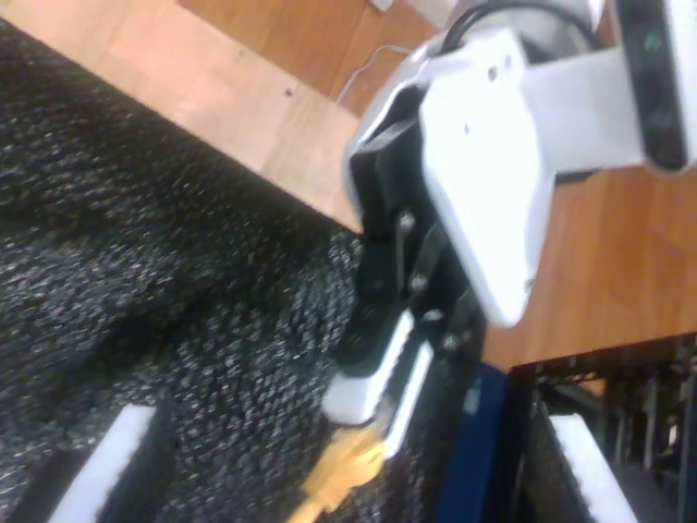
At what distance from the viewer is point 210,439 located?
1.644 feet

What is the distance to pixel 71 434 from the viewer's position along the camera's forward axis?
45.5 cm

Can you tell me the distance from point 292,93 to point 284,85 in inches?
0.46

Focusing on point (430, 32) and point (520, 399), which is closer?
point (520, 399)

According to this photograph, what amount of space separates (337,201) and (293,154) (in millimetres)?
70

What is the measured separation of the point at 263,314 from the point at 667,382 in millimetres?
334

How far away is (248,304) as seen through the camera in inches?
21.23

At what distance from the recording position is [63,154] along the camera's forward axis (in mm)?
492

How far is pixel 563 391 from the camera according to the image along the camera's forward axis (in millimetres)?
697

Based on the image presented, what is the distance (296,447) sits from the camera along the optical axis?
53.5cm

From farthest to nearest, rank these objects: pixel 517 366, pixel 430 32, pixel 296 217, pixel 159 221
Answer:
pixel 430 32 → pixel 517 366 → pixel 296 217 → pixel 159 221

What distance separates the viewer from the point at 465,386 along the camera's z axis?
646 mm

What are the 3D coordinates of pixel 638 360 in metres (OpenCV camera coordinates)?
(0.241, 0.086, 0.571)

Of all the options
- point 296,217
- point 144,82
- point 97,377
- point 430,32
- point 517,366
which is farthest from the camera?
point 430,32

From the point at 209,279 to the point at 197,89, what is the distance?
0.253m

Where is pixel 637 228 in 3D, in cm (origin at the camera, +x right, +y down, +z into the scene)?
(97.3, -10.7, 231.7)

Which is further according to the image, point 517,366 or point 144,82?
point 517,366

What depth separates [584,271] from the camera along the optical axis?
2.120 metres

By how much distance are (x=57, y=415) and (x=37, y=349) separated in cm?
4.7

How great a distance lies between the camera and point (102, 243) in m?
0.491

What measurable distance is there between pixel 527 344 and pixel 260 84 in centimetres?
140.9

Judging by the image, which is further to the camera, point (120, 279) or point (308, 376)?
point (308, 376)

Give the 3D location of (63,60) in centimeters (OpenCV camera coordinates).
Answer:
(-22.3, -15.1, 51.0)
